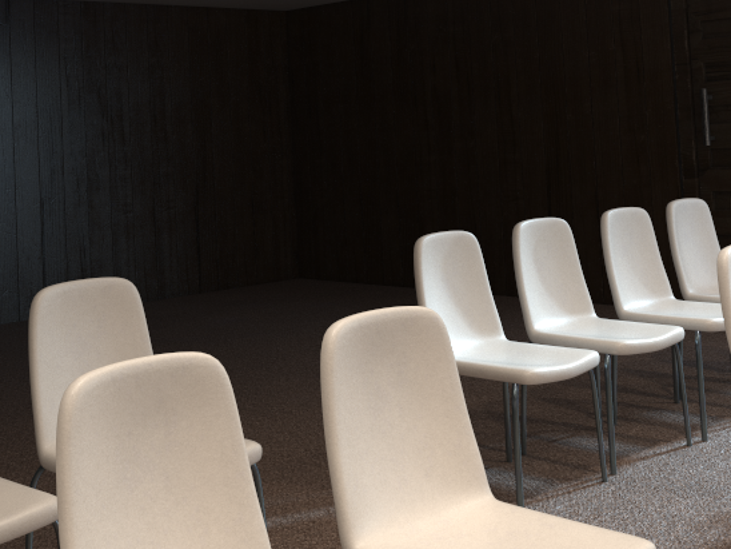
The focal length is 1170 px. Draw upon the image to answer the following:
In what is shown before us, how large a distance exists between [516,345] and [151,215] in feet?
18.6

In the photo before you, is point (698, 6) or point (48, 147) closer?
point (698, 6)

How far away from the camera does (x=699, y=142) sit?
7960 mm

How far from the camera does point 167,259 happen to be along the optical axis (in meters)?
9.78

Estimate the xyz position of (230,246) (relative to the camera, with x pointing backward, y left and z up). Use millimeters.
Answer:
(-10257, 1181, 244)

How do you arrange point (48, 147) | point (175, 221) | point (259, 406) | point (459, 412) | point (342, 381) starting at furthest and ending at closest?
point (175, 221)
point (48, 147)
point (259, 406)
point (459, 412)
point (342, 381)

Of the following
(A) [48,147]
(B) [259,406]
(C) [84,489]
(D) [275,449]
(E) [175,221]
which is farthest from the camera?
(E) [175,221]

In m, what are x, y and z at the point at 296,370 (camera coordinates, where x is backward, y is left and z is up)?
(-6.63, 0.38, -0.52)

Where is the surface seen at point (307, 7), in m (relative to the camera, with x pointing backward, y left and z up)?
(-10.37, 0.51, 2.40)

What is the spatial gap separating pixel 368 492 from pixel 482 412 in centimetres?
309

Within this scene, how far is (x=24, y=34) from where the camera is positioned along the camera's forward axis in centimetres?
867

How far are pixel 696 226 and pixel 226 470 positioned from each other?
4.15m

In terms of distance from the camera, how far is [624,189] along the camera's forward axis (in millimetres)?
8363

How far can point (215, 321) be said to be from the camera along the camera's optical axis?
850 cm

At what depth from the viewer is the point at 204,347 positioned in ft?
24.4

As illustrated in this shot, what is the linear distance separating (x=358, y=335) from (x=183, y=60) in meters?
7.64

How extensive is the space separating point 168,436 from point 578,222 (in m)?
6.80

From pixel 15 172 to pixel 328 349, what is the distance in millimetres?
6829

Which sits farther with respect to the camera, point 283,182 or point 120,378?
point 283,182

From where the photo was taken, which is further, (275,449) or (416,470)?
(275,449)

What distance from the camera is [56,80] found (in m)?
8.90

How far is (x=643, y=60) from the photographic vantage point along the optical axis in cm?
812

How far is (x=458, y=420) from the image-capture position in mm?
2694
